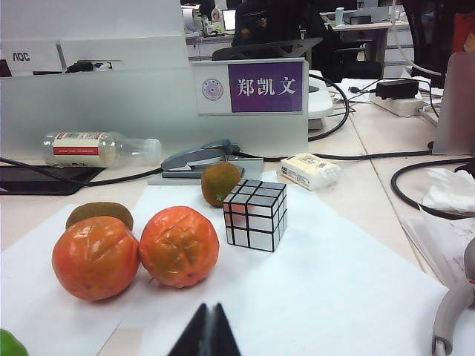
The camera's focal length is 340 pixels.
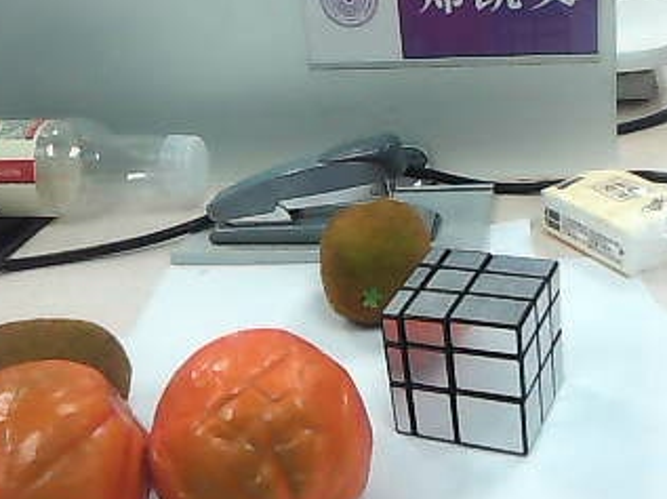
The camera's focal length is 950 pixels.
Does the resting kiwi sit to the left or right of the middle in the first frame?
left
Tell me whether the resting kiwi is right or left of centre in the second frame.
left
